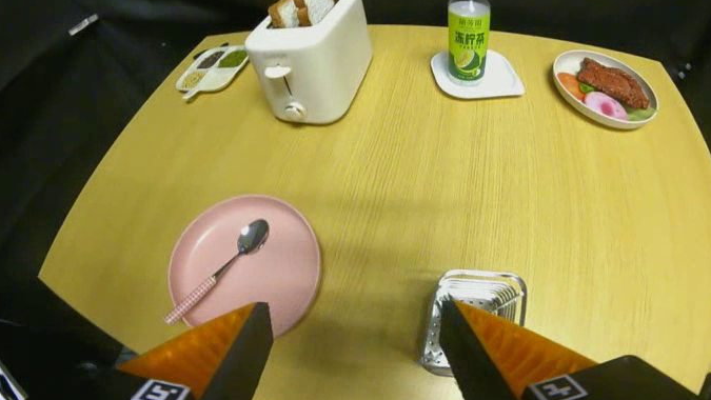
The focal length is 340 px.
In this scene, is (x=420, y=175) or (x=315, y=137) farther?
(x=315, y=137)

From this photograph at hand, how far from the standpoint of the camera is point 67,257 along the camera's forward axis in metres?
0.434

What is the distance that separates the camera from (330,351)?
308 millimetres

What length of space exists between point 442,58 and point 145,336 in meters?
0.661

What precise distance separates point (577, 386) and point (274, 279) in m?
0.333

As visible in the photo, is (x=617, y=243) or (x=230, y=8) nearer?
(x=617, y=243)

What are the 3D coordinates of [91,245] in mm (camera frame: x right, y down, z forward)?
(-432, 94, 440)

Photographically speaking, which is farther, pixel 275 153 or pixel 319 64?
pixel 275 153

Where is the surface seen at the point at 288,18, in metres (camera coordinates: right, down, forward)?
(-0.093, -0.281, 0.401)

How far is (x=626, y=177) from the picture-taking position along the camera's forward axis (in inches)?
13.77

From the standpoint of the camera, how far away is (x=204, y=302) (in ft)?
1.167

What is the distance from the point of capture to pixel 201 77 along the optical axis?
0.644 metres

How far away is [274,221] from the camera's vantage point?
40.5 cm

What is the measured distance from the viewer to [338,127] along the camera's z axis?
0.492 metres

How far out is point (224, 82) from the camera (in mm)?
612

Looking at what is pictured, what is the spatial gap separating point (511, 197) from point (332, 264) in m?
0.221

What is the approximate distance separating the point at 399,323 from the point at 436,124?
305mm

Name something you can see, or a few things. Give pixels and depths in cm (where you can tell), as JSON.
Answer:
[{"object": "wire cutlery holder", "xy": [478, 295]}, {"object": "pink plate", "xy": [282, 282], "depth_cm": 35.7}, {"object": "green drink bottle", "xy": [469, 39], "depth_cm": 40.9}, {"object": "small sauce tray", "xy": [210, 71], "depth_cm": 65.1}, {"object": "white toaster", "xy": [313, 67], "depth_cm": 40.0}, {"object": "spoon", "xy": [222, 266], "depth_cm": 37.3}]
